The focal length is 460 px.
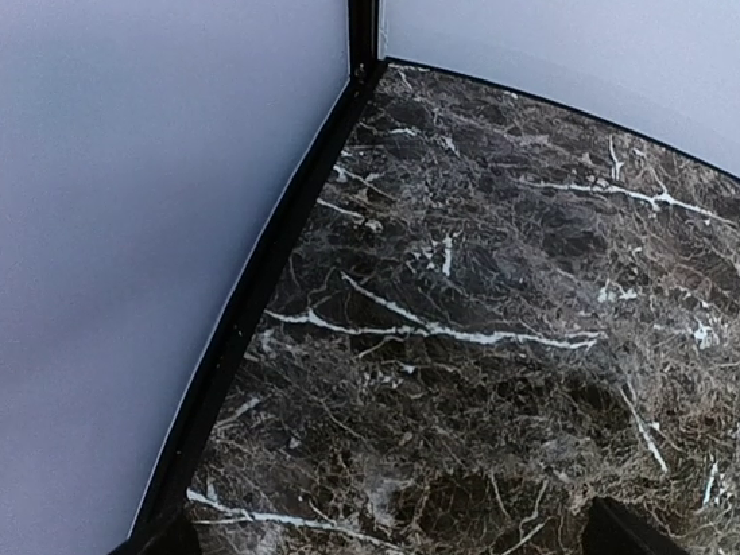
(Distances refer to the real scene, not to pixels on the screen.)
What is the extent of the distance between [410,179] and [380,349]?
0.570 ft

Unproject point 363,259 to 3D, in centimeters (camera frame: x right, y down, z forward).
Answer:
(-0.6, -1.6, 40.2)

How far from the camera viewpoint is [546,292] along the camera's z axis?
387 millimetres

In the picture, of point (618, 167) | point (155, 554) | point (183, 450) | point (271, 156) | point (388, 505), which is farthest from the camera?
point (618, 167)

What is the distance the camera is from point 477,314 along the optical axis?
0.378 m

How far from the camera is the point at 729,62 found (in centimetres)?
37.0

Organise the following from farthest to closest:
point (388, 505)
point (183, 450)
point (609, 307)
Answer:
point (609, 307) > point (183, 450) > point (388, 505)

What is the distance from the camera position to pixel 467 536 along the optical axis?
29.7 cm

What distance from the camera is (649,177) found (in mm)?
453

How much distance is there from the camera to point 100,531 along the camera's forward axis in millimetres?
270

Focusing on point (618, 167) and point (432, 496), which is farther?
point (618, 167)

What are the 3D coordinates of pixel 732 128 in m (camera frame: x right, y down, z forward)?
(0.450, -0.190, 0.433)

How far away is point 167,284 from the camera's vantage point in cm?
31.3

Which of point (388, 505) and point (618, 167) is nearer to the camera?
point (388, 505)

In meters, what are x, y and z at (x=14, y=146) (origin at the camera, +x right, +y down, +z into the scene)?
(-0.155, -0.058, 0.155)

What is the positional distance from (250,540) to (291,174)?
1.138ft

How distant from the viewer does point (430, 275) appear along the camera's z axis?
0.395 meters

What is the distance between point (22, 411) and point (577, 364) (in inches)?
15.58

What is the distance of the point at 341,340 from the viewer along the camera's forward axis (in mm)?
368

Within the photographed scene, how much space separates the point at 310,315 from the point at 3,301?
0.243 meters

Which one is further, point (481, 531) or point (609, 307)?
point (609, 307)

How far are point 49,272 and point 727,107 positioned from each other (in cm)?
66.3

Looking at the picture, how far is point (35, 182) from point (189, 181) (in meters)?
0.135
